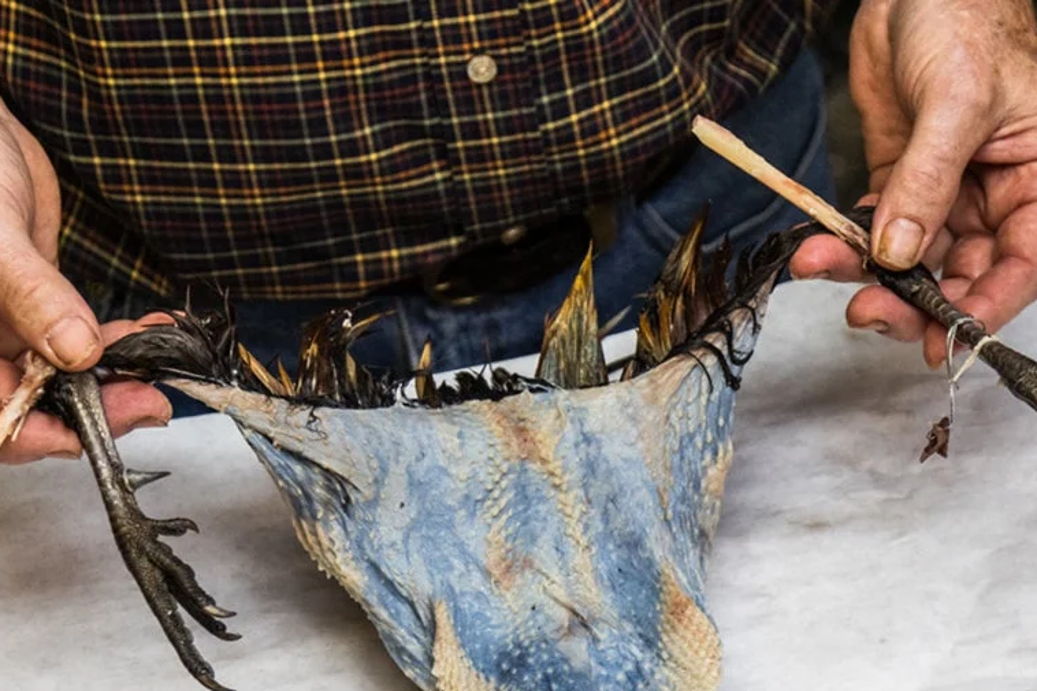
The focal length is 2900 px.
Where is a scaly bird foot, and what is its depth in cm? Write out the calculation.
Pixel: (144, 530)
Endpoints: (62, 374), (226, 690)
Size in pixels = sqrt((226 - 62)^2 + (690 - 374)^2) = 356 px
Real size ≈ 13.5 cm
Distance = focal length * real size / size in pixels = 2900 * 13.5 / 356 = 110.0 cm
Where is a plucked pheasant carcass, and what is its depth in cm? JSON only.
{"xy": [550, 676], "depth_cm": 111.6}
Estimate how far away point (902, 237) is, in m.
1.160
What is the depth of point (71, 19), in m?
1.222
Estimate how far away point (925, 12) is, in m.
1.224
